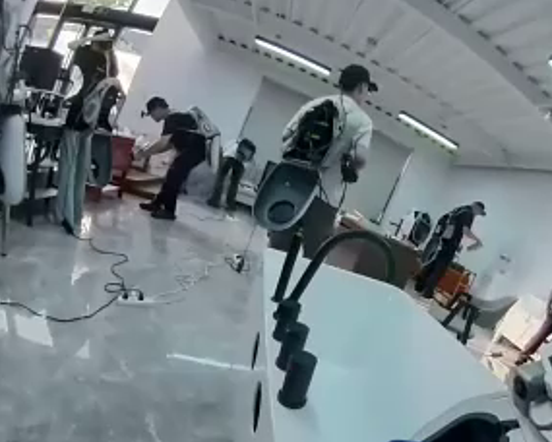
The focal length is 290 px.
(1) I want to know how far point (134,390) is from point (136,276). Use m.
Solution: 1.107 m
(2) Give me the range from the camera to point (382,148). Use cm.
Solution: 502.1 cm
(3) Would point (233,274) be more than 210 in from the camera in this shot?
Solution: no
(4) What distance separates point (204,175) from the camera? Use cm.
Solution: 539.9 cm
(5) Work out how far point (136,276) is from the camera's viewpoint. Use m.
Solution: 2.098 m
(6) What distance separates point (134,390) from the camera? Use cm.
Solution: 108.8 cm
